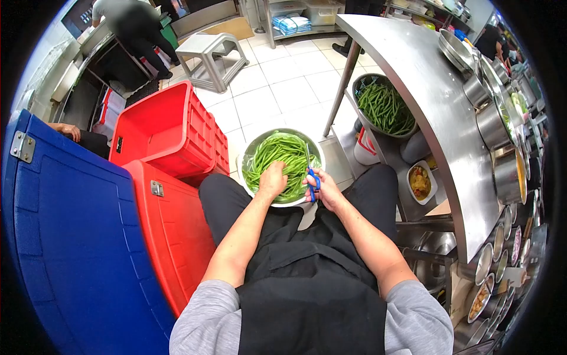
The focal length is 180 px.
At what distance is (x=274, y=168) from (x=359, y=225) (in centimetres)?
30.9

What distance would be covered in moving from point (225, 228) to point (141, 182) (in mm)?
301

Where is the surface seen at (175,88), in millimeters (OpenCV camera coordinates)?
(-635, -570, 872)

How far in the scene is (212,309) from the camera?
240 mm

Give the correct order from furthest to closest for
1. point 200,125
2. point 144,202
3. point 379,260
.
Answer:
point 200,125 → point 144,202 → point 379,260

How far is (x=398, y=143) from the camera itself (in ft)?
1.948

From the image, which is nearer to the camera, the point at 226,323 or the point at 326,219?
the point at 226,323

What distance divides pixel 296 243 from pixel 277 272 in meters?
0.092

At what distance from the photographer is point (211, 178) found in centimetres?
56.3

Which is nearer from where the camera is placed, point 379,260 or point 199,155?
point 379,260

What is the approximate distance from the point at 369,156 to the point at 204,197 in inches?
28.71

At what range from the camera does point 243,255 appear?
42.8 centimetres

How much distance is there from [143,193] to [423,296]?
742 millimetres

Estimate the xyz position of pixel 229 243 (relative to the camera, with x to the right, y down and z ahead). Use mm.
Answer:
(-123, 155, 420)

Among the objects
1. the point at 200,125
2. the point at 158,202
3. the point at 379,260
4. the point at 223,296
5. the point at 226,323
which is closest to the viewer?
the point at 226,323

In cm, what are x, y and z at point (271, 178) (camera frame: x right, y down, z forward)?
(-2.3, -0.8, 56.2)

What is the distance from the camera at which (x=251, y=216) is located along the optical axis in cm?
48.6

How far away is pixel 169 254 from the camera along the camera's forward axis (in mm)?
459

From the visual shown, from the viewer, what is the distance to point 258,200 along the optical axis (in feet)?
1.761

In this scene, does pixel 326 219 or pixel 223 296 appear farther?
pixel 326 219

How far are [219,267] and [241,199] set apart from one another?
0.231m

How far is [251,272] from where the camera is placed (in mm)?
441

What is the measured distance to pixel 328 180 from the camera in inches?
20.65
